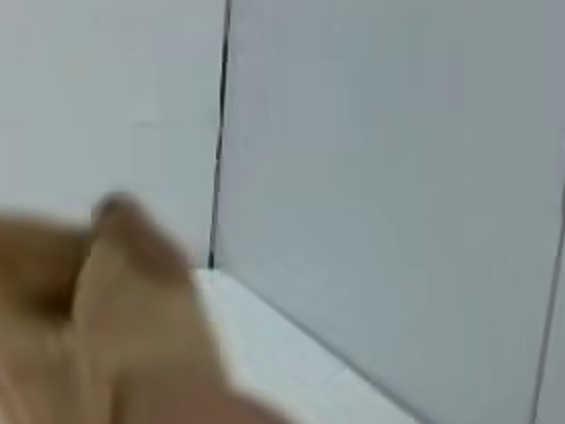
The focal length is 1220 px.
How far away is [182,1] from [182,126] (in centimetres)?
9.7

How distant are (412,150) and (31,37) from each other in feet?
0.990

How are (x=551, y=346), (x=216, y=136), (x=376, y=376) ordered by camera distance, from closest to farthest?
(x=551, y=346), (x=376, y=376), (x=216, y=136)

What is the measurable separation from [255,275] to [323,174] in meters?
0.133

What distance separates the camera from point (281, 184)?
0.904 metres

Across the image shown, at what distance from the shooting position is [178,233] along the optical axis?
988 millimetres

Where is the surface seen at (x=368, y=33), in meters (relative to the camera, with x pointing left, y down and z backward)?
(-0.056, -0.116, -0.793)

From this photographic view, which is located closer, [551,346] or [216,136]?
[551,346]

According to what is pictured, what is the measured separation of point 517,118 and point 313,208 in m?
0.231

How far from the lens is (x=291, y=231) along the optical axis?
0.896m

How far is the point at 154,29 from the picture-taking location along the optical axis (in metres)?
0.926

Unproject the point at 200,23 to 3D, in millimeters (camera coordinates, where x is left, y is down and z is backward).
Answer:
(62, -144, -940)

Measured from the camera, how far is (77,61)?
2.978 feet

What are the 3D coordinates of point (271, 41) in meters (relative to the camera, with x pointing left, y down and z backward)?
(0.008, -0.126, -0.906)

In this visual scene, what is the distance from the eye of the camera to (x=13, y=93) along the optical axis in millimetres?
895

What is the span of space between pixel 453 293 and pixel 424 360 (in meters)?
0.054

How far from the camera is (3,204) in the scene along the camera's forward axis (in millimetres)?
918

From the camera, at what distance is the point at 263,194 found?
0.930 meters

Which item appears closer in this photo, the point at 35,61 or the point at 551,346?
the point at 551,346

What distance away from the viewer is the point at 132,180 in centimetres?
95.6

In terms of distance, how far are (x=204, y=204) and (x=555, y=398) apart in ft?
1.352

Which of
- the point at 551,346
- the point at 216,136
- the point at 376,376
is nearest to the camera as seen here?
the point at 551,346
